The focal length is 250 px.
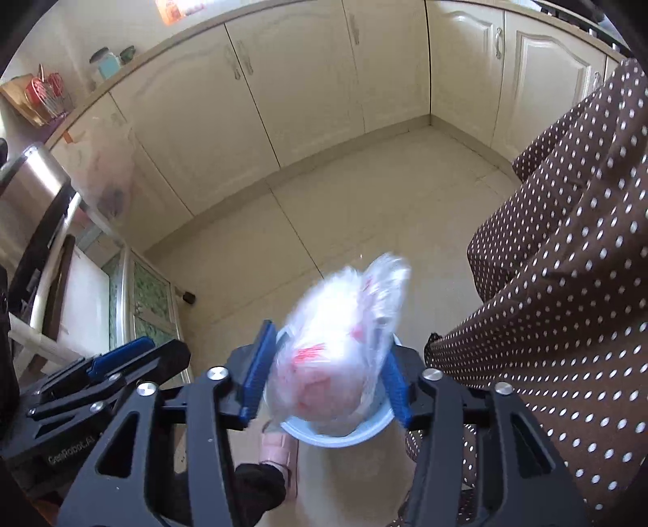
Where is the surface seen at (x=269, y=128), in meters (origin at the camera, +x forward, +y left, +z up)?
(0.834, 0.203, 0.516)

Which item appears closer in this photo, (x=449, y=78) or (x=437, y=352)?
(x=437, y=352)

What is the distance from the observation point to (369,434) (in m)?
0.31

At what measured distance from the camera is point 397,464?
45.0cm

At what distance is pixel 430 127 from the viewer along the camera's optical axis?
1.14 m

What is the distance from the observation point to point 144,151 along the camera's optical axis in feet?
2.12

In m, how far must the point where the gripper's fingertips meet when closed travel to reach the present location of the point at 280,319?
0.63

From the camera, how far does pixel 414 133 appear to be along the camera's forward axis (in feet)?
3.67

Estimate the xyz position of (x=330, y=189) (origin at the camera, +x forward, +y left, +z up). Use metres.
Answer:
(0.992, -0.032, 0.309)

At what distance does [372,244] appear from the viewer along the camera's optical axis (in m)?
0.81

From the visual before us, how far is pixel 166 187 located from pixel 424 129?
4.217 ft

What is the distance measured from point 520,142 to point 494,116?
159 mm

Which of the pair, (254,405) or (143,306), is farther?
(143,306)

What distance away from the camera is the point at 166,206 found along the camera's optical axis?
0.85 meters

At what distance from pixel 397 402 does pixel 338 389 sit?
0.03 meters

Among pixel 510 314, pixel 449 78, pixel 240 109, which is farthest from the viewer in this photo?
pixel 449 78

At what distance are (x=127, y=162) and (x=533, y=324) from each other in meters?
0.97

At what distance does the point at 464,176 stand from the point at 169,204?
1.23m

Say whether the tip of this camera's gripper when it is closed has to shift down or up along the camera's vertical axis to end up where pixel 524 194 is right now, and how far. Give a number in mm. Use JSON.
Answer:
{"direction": "up", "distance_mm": 107}

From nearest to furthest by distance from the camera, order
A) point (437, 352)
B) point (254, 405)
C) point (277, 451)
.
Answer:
1. point (254, 405)
2. point (437, 352)
3. point (277, 451)

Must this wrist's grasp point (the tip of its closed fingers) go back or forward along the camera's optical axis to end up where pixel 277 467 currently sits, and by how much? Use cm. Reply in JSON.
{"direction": "forward", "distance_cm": 29.8}

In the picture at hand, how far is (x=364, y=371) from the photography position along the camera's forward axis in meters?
0.09

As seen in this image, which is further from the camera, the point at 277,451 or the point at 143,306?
the point at 143,306

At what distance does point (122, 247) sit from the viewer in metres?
0.54

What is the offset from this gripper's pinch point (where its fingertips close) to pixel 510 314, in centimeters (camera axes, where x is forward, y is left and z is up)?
(1.9, -14.2, -0.2)

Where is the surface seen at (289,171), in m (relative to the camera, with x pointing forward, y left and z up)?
(1.031, 0.146, 0.404)

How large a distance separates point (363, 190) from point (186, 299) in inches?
31.32
